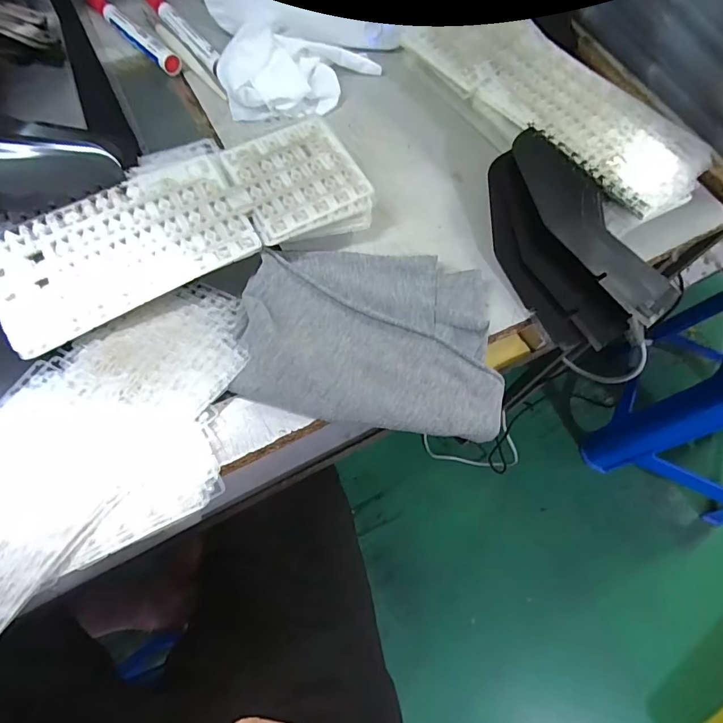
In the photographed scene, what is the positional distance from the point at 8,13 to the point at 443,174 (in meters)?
0.393

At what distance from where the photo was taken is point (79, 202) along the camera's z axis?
11.00 inches

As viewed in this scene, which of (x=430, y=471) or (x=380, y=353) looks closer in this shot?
(x=380, y=353)

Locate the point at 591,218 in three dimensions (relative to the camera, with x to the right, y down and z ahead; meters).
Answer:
(0.154, -0.096, 0.297)

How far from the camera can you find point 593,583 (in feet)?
3.505

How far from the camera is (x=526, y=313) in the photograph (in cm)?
30.7

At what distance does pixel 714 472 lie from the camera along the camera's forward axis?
1.198 metres

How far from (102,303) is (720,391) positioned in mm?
1002

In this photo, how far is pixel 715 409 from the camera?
33.31 inches

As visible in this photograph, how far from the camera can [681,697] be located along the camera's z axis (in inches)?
38.15

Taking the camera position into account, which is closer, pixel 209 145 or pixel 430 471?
pixel 209 145

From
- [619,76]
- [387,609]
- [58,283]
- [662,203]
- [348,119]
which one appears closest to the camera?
[58,283]

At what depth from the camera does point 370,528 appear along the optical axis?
1.011 meters

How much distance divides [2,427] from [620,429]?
116.6 centimetres

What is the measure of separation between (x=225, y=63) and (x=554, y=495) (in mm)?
1135

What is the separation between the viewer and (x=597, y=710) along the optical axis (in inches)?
37.69

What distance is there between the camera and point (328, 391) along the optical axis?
264mm

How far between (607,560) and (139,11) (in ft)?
4.379

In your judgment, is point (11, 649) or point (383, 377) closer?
point (383, 377)

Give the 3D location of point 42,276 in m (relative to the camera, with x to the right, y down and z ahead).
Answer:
(-0.194, -0.052, 0.271)

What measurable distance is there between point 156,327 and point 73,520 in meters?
0.117

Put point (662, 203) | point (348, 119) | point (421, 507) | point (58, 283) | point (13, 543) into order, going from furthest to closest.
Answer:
1. point (421, 507)
2. point (348, 119)
3. point (662, 203)
4. point (58, 283)
5. point (13, 543)

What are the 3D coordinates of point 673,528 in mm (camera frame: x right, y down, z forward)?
(785, 420, 1120)
